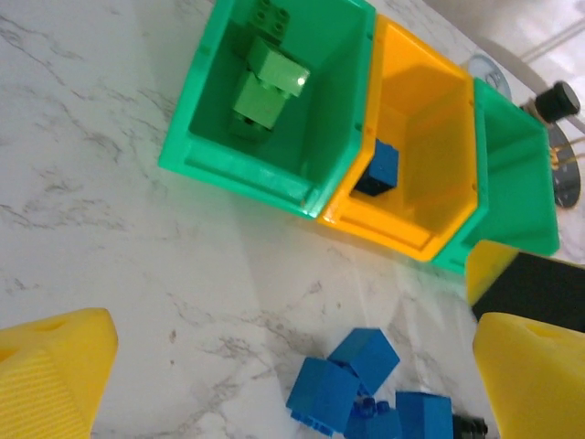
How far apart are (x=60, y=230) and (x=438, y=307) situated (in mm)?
330

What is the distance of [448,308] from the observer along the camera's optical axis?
0.362 meters

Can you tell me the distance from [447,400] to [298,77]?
0.911 feet

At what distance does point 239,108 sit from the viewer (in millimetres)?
250

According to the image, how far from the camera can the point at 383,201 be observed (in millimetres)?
348

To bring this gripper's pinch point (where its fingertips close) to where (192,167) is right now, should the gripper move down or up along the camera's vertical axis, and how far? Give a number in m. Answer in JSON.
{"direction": "up", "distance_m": 0.062}

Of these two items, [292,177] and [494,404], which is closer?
[494,404]

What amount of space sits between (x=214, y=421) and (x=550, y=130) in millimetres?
583

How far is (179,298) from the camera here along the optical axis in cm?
24.3

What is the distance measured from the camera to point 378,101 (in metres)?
0.266

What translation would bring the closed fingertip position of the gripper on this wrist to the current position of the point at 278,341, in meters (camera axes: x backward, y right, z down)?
(-0.173, -0.011, 0.063)

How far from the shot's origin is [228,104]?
29.3cm

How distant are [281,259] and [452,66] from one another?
0.240 meters

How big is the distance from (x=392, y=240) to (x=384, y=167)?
0.065m

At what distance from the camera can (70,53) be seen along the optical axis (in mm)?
248

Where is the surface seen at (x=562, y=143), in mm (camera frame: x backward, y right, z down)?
(-525, 403, -111)

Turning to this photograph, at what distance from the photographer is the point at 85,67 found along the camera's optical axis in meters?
0.251

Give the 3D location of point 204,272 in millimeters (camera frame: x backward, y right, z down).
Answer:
(-255, -62, 38)

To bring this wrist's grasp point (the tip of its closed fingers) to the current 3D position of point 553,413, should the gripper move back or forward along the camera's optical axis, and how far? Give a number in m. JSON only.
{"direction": "back", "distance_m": 0.027}

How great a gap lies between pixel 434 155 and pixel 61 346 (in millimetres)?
340

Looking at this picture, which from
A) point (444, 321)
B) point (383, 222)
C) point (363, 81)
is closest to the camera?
point (363, 81)

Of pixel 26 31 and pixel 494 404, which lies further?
pixel 26 31

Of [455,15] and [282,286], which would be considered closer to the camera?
[282,286]

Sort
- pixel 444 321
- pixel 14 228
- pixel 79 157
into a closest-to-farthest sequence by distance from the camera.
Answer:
pixel 14 228
pixel 79 157
pixel 444 321

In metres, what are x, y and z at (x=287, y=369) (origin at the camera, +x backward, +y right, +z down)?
(-0.266, -0.003, 0.113)

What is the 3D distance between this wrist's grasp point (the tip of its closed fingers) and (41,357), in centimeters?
5.6

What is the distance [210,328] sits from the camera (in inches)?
9.73
